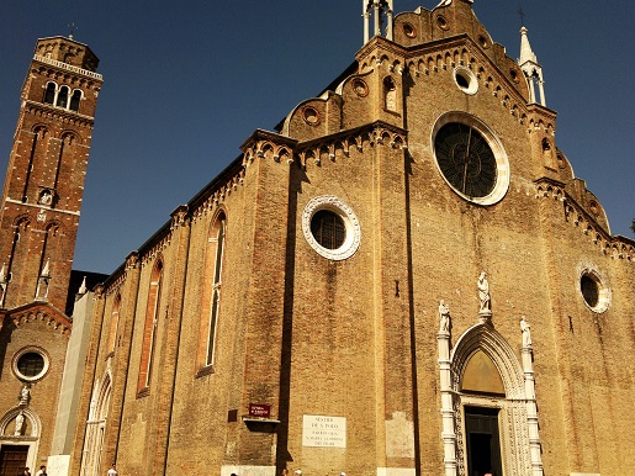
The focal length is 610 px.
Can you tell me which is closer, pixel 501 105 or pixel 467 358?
pixel 467 358

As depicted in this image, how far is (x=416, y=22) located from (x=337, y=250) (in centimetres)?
1011

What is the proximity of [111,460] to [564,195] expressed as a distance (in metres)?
21.3

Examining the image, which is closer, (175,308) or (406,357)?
(406,357)

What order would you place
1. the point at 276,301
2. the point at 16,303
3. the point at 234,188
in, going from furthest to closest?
the point at 16,303
the point at 234,188
the point at 276,301

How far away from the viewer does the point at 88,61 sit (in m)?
48.5

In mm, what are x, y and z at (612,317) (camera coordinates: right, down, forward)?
(11550, 3117, 23430)

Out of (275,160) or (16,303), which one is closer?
(275,160)

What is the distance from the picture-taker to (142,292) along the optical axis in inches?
1086

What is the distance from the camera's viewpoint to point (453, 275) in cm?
1995

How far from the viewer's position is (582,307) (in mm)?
22502

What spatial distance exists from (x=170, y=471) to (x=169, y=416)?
1.80 meters

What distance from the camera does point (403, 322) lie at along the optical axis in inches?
694

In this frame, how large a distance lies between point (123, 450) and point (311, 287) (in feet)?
41.3

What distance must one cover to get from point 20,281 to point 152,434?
24039 mm

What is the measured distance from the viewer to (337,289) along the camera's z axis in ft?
57.3

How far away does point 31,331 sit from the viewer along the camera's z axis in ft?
119

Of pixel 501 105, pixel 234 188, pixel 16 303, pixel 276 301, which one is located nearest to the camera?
pixel 276 301

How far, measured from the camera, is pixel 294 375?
16.0 m

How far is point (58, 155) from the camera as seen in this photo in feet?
145

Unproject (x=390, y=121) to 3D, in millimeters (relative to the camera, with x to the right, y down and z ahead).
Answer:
(2422, -3874, 20069)

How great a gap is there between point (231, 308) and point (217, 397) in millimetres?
2514

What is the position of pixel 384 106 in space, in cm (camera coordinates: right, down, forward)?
(223, -438, 2015)
